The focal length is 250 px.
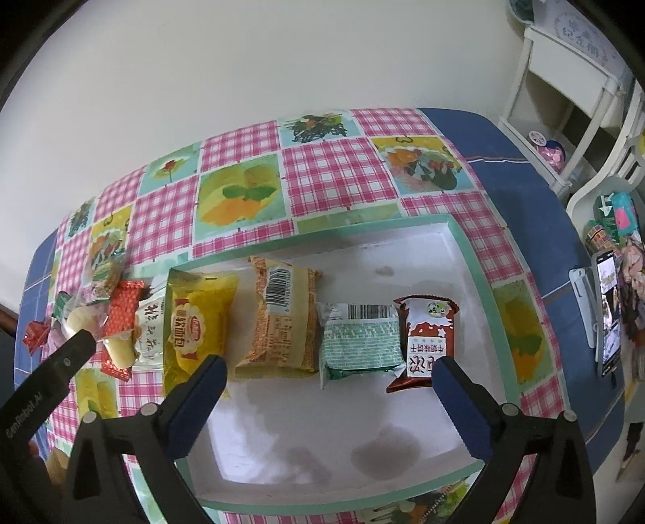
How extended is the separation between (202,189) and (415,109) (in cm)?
38.7

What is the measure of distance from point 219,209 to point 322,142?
17.0cm

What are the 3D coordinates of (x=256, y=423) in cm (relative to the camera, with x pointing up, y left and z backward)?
(-12.0, 6.0, -18.3)

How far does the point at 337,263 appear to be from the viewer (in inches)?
9.31

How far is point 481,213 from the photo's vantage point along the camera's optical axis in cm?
25.7

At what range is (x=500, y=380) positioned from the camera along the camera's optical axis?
0.559 feet

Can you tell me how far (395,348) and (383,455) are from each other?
94 millimetres

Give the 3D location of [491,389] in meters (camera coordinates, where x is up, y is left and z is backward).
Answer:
(-0.097, -0.151, -0.176)

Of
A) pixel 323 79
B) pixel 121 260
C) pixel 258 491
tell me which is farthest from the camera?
pixel 323 79

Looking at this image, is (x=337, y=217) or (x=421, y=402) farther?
(x=337, y=217)

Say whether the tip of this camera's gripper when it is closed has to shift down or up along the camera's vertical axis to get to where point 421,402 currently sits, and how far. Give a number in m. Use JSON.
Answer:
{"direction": "down", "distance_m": 0.064}

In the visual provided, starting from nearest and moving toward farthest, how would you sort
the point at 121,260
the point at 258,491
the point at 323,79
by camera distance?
1. the point at 258,491
2. the point at 121,260
3. the point at 323,79

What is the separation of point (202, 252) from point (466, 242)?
0.28m

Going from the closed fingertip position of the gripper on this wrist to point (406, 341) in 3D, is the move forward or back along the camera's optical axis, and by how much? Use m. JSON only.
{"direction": "forward", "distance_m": 0.052}

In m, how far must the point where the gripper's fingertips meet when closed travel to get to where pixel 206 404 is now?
0.07

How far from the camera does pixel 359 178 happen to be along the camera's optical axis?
27.9 cm

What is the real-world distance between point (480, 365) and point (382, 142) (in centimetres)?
30.6

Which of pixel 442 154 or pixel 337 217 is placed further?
pixel 442 154

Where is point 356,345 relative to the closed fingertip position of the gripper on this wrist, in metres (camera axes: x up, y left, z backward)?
(-0.009, -0.021, -0.049)

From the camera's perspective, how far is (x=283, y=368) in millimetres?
175

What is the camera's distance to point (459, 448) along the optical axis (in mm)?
160

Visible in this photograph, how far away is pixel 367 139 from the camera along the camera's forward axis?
12.18 inches

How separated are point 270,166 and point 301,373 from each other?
10.02 inches

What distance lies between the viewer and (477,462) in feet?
0.46

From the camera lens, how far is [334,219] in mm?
261

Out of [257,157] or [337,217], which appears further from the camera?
[257,157]

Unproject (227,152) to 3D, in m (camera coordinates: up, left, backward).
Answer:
(0.198, 0.149, -0.313)
